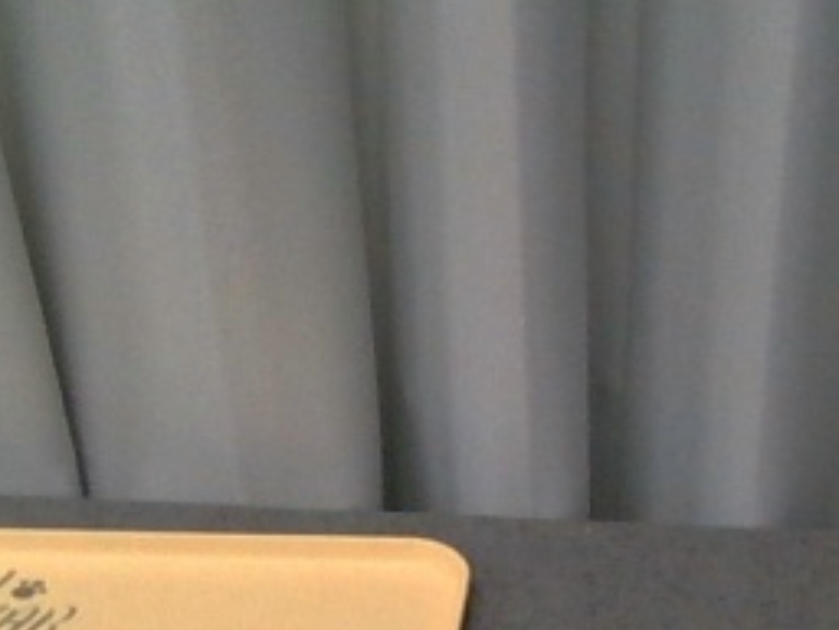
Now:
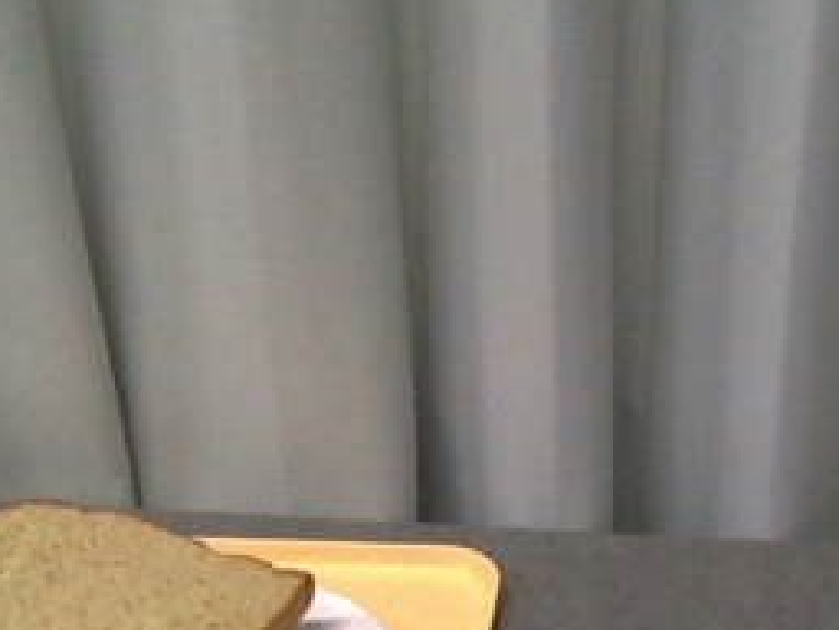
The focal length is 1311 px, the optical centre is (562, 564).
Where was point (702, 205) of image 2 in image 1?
[683, 171]
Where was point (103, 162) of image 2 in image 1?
[35, 129]
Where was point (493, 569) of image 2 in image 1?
[462, 563]
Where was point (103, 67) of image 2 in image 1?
[31, 24]
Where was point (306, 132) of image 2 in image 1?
[253, 95]
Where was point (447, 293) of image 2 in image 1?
[410, 268]
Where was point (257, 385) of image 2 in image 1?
[207, 368]
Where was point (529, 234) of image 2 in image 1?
[497, 204]
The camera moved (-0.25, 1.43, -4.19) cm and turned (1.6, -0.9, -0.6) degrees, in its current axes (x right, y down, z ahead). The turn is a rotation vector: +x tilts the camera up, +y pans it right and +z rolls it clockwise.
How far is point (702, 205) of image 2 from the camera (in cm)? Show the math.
Same point in image 1: (683, 171)
Lens distortion: small
With the camera's turn undone = (683, 171) rotated by (-1.6, 0.9, 0.6) degrees = (707, 211)
Parallax in y = 211 - 205 = 6 px, too small to triangulate
Depth ≈ 66.8 cm
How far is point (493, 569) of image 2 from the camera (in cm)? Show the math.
Same point in image 1: (462, 563)
Lens distortion: small
With the camera's turn undone = (462, 563) rotated by (-1.6, 0.9, 0.6) degrees = (482, 599)
Parallax in y = 599 - 569 = 30 px
Pixels from centre = 599 - 564 = 35 px
Depth = (focal length × move down - pixels from centre × move ahead) / parallax = (1311 × 1.43 - 35 × (-4.19)) / 30 = (1874.73 - (-146.65)) / 30 = 2021.38 / 30 = 67.4 cm
